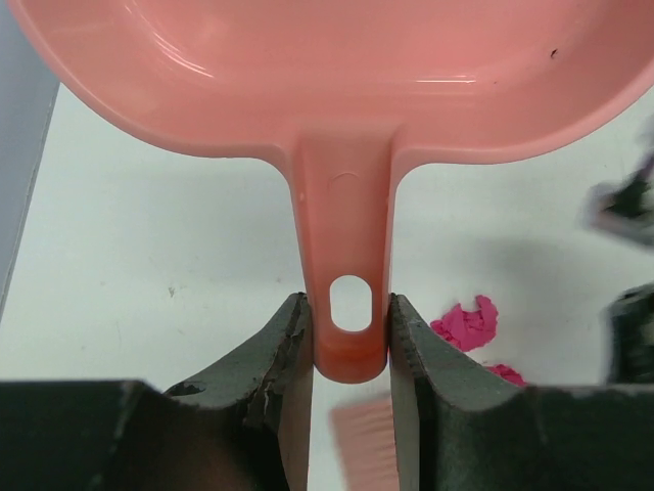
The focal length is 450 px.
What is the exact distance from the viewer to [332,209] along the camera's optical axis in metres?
0.110

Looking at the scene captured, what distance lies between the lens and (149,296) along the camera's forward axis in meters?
0.412

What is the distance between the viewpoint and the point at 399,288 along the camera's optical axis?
0.378 metres

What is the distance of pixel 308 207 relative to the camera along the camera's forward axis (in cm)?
11.1

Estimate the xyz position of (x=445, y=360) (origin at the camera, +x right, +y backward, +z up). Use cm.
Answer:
(2.4, -8.7, -2.3)

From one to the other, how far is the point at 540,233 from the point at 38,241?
18.54 inches

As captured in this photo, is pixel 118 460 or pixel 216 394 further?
pixel 216 394

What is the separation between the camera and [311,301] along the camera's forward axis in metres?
0.124

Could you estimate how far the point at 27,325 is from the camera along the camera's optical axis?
421mm

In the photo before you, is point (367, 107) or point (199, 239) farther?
point (199, 239)

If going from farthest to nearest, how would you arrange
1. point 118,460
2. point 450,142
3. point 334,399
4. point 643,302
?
point 334,399
point 643,302
point 450,142
point 118,460

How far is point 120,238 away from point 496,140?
1.349 ft

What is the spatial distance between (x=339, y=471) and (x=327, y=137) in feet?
1.019

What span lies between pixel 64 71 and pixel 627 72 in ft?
0.399

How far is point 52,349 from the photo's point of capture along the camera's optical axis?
41.0cm

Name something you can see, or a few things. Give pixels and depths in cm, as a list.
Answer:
- pink dustpan [359,72]: 11.6 cm

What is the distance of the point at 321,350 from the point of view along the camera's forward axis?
0.420ft

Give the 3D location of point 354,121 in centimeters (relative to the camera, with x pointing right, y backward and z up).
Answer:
(0.7, -10.5, 2.9)
